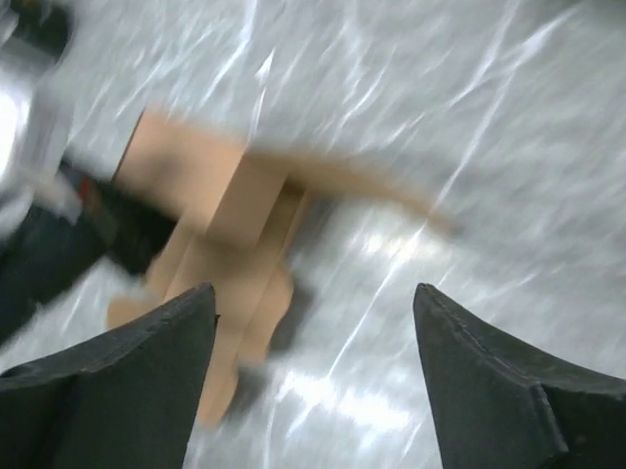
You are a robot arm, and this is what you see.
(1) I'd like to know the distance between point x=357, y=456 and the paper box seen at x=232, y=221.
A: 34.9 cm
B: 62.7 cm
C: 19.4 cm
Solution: C
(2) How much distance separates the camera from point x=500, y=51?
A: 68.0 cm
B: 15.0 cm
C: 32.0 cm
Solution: C
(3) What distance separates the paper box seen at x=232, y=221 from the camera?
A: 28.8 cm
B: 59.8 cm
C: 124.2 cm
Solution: A
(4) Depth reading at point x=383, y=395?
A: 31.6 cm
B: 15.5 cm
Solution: A
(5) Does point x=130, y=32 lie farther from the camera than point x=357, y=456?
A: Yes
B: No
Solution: A
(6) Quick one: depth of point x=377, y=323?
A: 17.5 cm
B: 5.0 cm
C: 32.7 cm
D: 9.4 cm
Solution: C
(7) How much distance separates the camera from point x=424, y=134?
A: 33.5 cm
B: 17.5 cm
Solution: A
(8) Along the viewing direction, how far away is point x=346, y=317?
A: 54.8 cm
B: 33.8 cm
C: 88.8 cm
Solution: B
